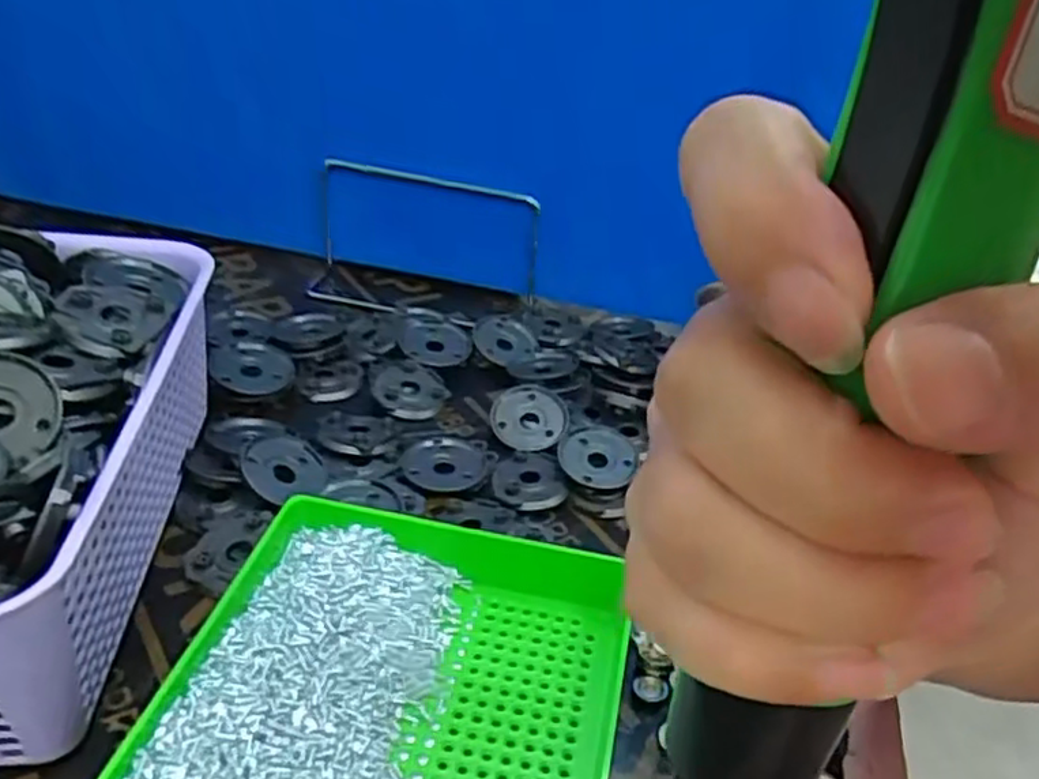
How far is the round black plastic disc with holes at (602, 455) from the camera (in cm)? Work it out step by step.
Edge pixels: (557, 459), (637, 459)
Actual size ≈ 4.2 cm
Size in pixels = 637 - 557 = 80 px
Focal length ≈ 840 px
Depth = focal length × actual size / size in pixels = 840 × 4.2 / 80 = 44.1 cm
